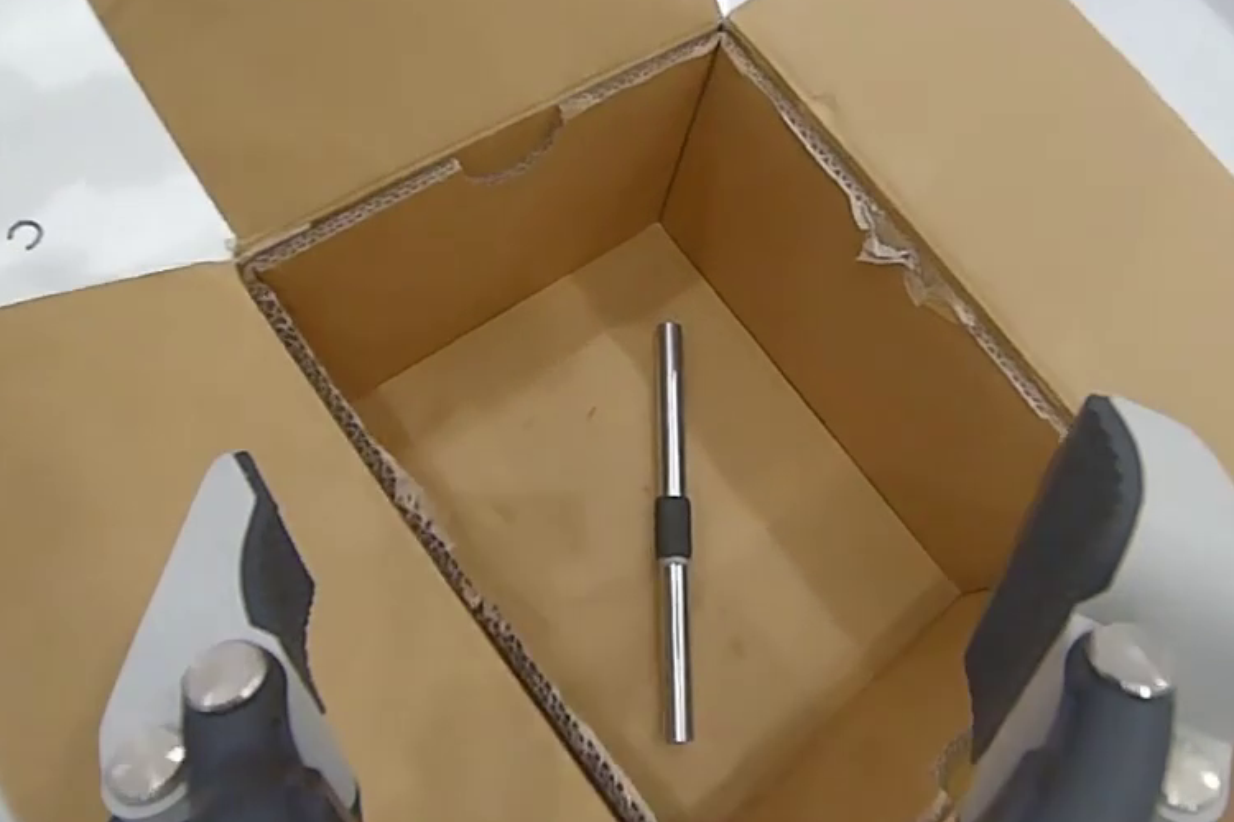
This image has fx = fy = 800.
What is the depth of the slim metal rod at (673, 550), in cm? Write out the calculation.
Real span ≈ 21.7 cm
Edge pixels: (671, 321), (675, 743)
Span in the image = sqrt((675 - 671)^2 + (743 - 321)^2) = 422 px
Depth = focal length * real span / span in the image = 800 * 21.7 / 422 = 41.1 cm
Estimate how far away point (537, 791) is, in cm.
22.4
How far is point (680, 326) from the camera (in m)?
0.46
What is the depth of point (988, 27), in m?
0.35
